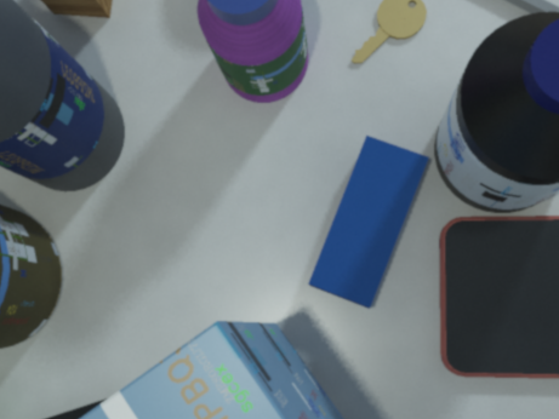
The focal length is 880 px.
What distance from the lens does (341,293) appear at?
40.9cm

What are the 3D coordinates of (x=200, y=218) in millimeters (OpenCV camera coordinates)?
(-40, 5, 442)

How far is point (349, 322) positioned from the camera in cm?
42.9

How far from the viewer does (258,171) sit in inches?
17.43

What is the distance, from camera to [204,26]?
1.218ft

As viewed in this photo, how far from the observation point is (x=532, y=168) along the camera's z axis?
13.00 inches

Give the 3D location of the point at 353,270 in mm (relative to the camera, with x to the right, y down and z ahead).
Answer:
(34, 29, 410)

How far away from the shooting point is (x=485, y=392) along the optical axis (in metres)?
0.42

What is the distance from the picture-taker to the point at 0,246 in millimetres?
363

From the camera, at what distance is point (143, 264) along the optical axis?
0.44 meters

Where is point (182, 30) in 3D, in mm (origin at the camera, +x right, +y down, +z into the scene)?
(-50, -92, 455)

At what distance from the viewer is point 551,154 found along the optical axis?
32.3 centimetres
